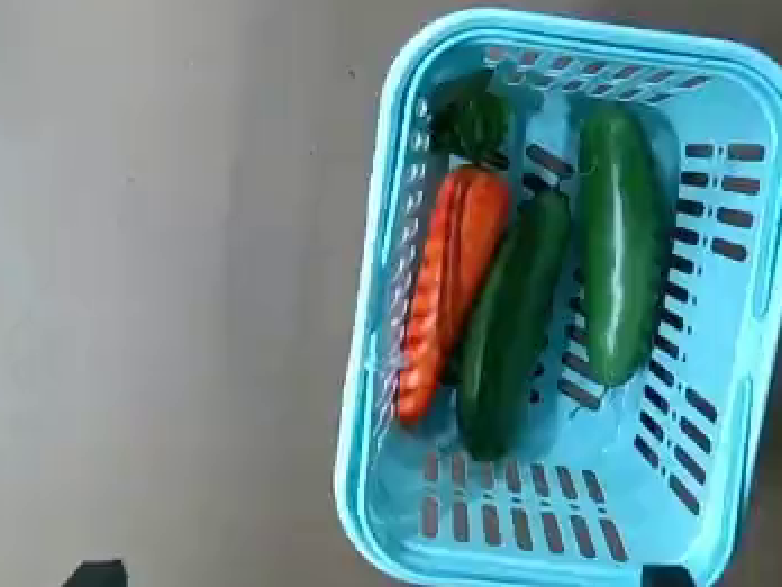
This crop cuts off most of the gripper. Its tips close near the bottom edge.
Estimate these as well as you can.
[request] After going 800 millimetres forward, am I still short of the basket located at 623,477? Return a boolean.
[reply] False
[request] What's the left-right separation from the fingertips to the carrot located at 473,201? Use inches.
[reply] Right by 1.1 inches.
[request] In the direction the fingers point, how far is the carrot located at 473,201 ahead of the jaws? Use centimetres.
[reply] 35.9 centimetres.
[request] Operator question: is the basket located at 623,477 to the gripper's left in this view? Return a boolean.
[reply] False
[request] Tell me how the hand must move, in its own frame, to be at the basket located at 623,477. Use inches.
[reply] Right by 4.7 inches, down by 4.6 inches and forward by 14.4 inches.
